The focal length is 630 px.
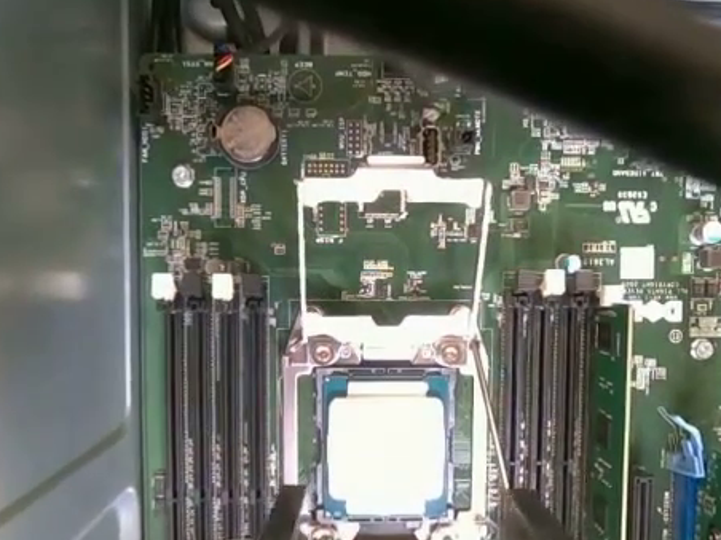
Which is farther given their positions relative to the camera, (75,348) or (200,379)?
(200,379)

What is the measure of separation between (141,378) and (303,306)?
2.69 inches

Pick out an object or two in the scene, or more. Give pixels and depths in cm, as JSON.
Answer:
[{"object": "cpu", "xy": [388, 454], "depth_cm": 22.4}, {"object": "motherboard socket", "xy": [385, 362], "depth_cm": 22.7}]

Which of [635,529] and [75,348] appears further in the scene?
[635,529]

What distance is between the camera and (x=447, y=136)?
233 millimetres

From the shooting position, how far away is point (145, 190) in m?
0.23

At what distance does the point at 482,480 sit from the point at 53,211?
0.17 m

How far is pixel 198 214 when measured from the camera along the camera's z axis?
0.23 metres

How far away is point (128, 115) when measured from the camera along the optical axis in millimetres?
226

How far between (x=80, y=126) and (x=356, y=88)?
0.10 m

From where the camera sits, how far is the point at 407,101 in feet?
0.76

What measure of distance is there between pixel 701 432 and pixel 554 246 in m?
0.09

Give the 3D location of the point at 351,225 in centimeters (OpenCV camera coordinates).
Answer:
(-0.3, -1.6, 23.2)

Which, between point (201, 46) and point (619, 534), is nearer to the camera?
point (619, 534)

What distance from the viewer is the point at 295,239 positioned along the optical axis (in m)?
0.23

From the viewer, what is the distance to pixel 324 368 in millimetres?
227

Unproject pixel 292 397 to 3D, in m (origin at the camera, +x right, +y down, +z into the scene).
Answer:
(-0.025, 0.047, 0.229)

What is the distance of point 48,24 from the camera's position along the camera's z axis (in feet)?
0.55
